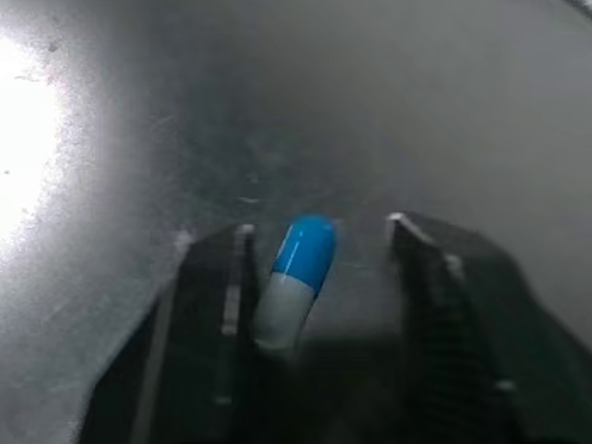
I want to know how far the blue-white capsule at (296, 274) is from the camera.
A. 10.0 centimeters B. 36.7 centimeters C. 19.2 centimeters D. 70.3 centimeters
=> A
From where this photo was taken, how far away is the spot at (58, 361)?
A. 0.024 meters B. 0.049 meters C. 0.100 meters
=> C
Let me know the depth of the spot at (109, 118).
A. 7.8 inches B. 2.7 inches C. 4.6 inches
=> C
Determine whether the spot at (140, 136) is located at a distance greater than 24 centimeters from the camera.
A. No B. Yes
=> A
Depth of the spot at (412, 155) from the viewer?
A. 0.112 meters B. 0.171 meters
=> A
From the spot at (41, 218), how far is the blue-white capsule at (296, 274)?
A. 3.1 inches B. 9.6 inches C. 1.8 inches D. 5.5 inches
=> C
